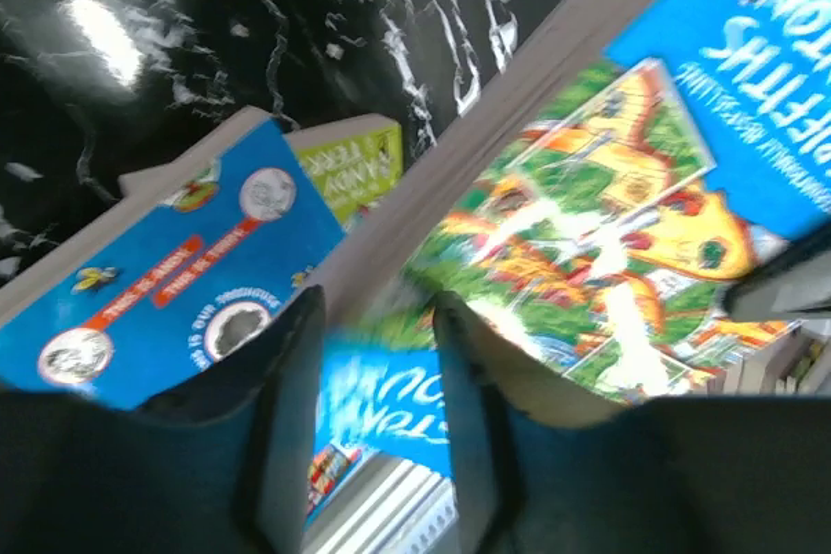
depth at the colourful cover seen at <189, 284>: 0.211 m
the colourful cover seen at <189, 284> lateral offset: 0.078 m to the left
